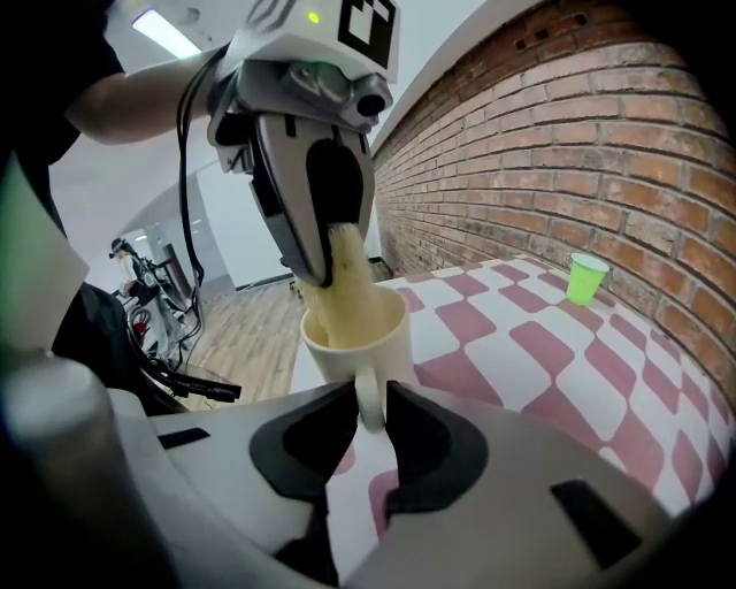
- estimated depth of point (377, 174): 71.2 in
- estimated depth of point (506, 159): 14.4 in
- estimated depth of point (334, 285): 4.5 in
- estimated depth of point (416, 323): 9.5 in
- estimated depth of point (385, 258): 97.6 in
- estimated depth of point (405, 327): 4.8 in
